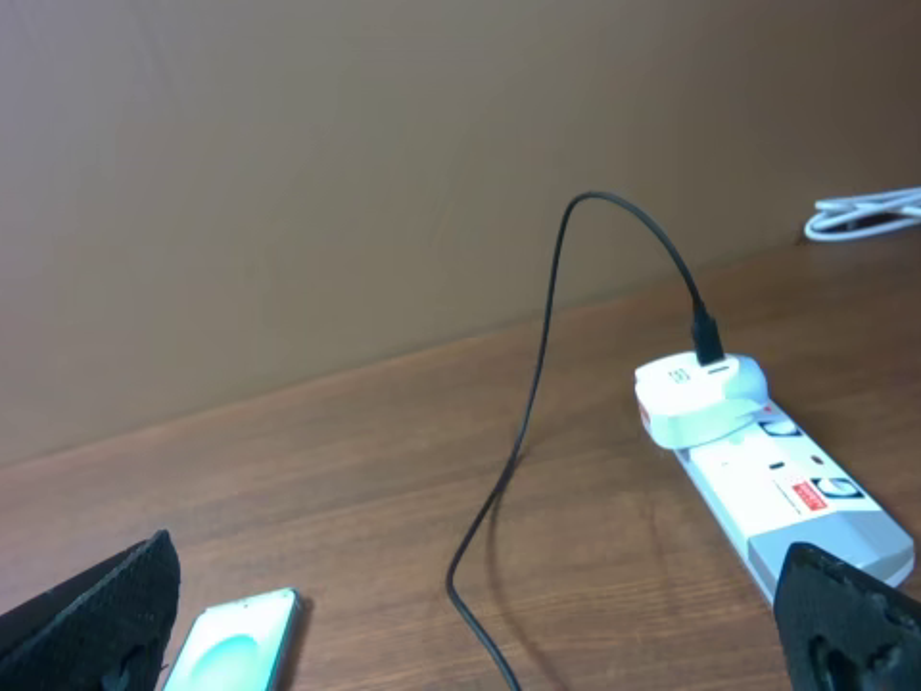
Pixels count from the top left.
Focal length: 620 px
| sideways and up-down TCP shift to the phone at <238, 642> (inches) | left by 5.3, down by 8.8 |
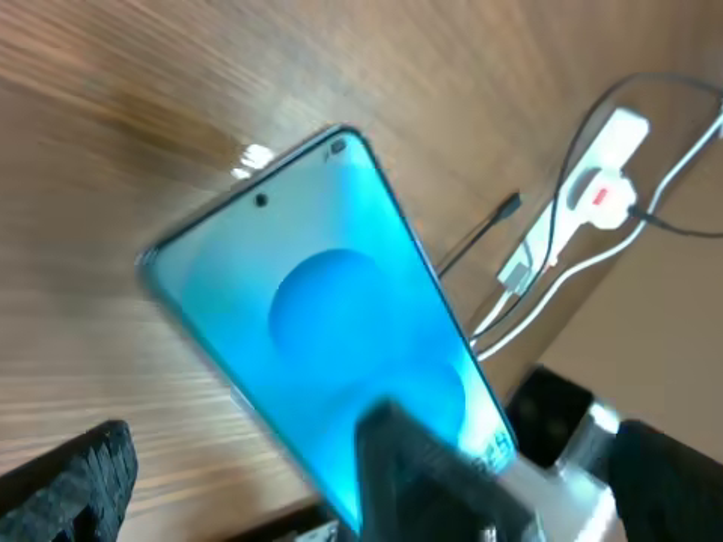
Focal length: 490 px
| sideways and up-down TCP shift to the phone at <292, 279> (inches) | left by 0.8, up by 0.5 |
